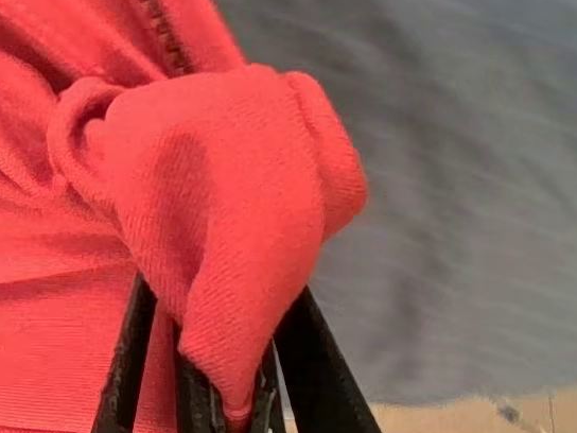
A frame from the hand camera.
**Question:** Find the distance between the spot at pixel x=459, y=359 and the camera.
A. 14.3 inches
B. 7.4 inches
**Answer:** B

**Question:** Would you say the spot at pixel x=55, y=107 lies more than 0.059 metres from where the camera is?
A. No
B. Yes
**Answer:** B

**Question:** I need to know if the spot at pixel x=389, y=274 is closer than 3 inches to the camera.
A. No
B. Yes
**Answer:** A

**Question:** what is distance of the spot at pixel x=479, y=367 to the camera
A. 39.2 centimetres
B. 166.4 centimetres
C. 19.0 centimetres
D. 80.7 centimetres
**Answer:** C

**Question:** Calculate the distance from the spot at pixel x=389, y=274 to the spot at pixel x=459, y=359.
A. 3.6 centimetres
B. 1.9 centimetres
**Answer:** A

